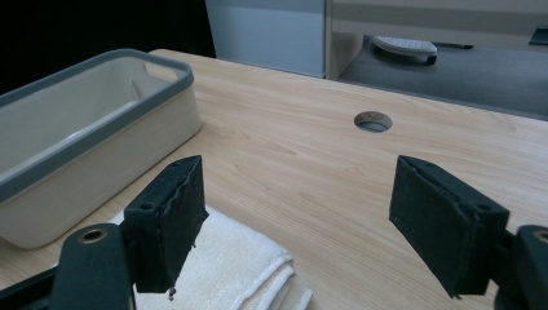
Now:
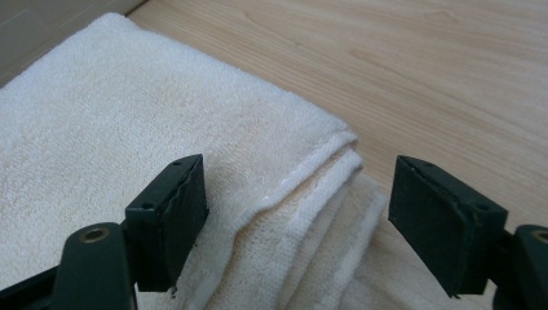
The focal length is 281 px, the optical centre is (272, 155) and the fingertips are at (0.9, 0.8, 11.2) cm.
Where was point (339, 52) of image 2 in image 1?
[293, 194]
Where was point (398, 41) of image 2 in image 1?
[329, 187]
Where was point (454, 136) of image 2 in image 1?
[358, 250]
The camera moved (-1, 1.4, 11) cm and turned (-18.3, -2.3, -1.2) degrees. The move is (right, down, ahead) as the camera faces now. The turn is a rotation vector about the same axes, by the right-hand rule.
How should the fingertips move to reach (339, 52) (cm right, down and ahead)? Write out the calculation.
Match in image 1: (293, 194)
Lens distortion: small
Without the rotation = (293, 194) rotated by (18.3, 2.3, 1.2) degrees = (305, 104)
Disparity in y = 104 - 52 = 52 px
Pixels from centre = 104 - 155 = -51 px
Depth = (focal length * move down - pixels from centre * move ahead) / disparity = (281 * 1.4 - (-51) * 11) / 52 = (393.4 - (-561)) / 52 = 954.4 / 52 = 18.4 cm
Right of the camera = (x - centre x) * depth / focal length = (339 - 272) * 18.4 / 281 = 4.4 cm
Down from the camera = (y - centre y) * depth / focal length = (52 - 155) * 18.4 / 281 = -6.7 cm
Offset = (right, down, depth) - fingertips = (4.4, -6.7, 18.4) - (0.9, 0.8, 11.2) = (3.5, -7.5, 7.2) cm
Between the fingers? no
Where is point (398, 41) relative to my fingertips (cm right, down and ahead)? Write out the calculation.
Match in image 1: (329, 187)
Lens distortion: small
Without the rotation = (329, 187) rotated by (18.3, 2.3, 1.2) degrees = (342, 98)
Disparity in y = 98 - 41 = 57 px
Pixels from centre = 98 - 155 = -57 px
Depth = (focal length * move down - pixels from centre * move ahead) / disparity = (281 * 1.4 - (-57) * 11) / 57 = (393.4 - (-627)) / 57 = 1020.4 / 57 = 17.9 cm
Right of the camera = (x - centre x) * depth / focal length = (398 - 272) * 17.9 / 281 = 8.0 cm
Down from the camera = (y - centre y) * depth / focal length = (41 - 155) * 17.9 / 281 = -7.3 cm
Offset = (right, down, depth) - fingertips = (8.0, -7.3, 17.9) - (0.9, 0.8, 11.2) = (7.1, -8.1, 6.7) cm
Between the fingers? no
